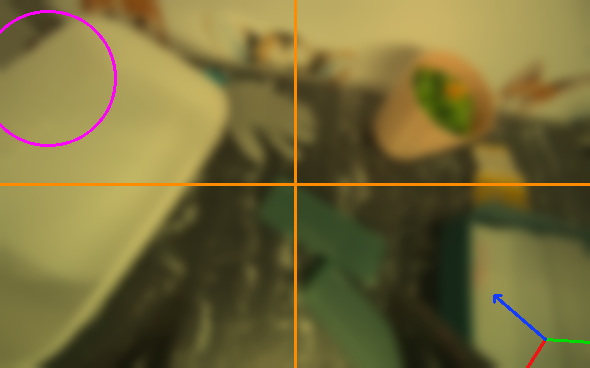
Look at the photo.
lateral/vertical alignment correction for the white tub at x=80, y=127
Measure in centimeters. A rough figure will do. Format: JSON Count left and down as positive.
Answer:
{"left_cm": 31, "down_cm": -2}
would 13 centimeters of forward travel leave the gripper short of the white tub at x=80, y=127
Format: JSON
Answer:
{"result": true}
